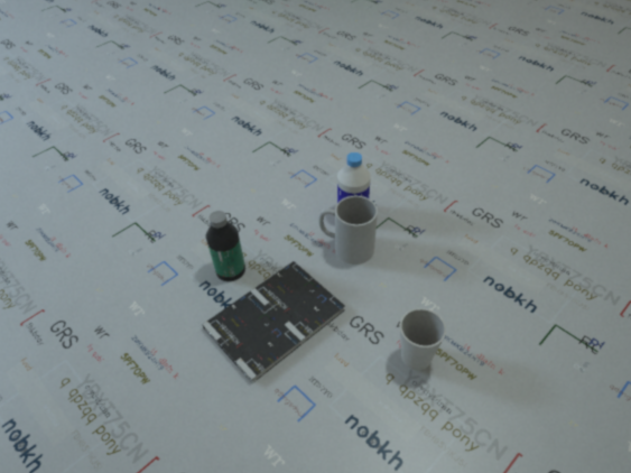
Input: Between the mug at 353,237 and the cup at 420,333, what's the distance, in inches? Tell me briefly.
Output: The distance of the mug at 353,237 from the cup at 420,333 is about 9 inches.
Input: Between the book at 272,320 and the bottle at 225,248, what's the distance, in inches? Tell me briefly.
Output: The distance of the book at 272,320 from the bottle at 225,248 is about 6 inches.
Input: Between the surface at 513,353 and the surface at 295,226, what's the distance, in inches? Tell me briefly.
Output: The distance of the surface at 513,353 from the surface at 295,226 is about 19 inches.
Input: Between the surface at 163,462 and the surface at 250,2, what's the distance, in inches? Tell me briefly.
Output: The distance of the surface at 163,462 from the surface at 250,2 is about 62 inches.
